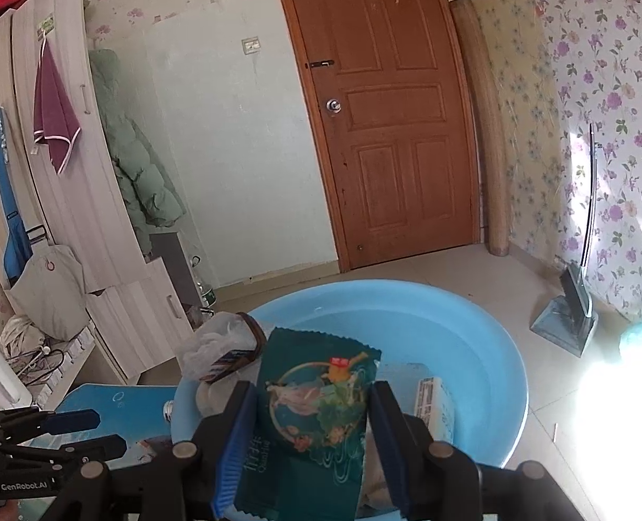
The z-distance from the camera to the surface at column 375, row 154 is 1.558 m.
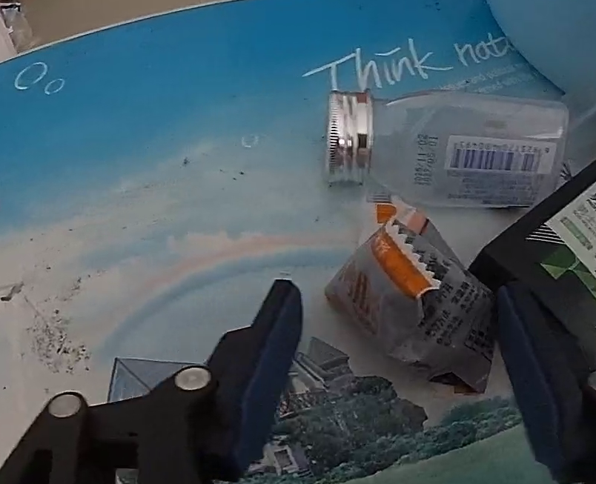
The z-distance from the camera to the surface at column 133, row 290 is 0.142 m.
